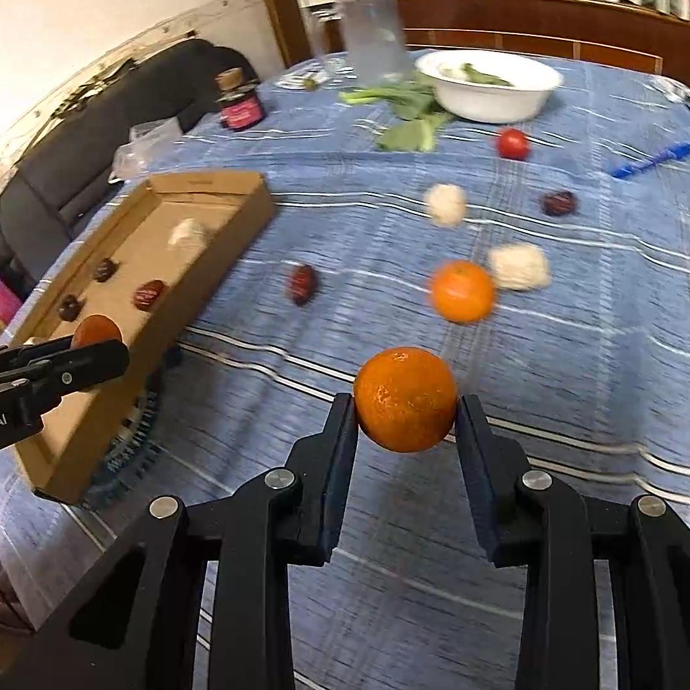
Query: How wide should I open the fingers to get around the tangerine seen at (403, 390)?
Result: Roughly 0.031 metres.
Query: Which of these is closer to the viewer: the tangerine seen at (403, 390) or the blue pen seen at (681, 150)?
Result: The tangerine, I think.
